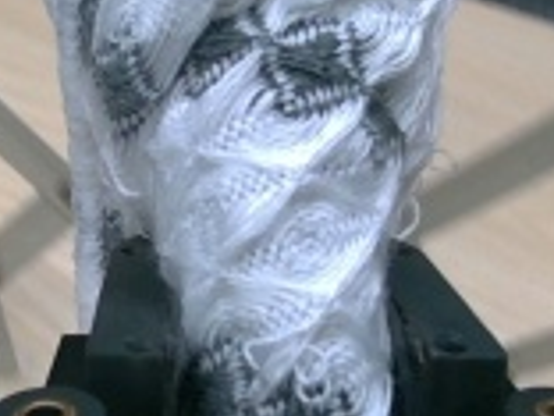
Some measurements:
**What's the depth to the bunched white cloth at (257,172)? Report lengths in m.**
roughly 0.083 m

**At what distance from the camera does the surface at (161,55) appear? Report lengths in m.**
roughly 0.084 m

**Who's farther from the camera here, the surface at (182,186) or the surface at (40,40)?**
the surface at (40,40)

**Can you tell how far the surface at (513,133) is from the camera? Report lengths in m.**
roughly 0.402 m

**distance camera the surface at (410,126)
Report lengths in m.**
roughly 0.089 m

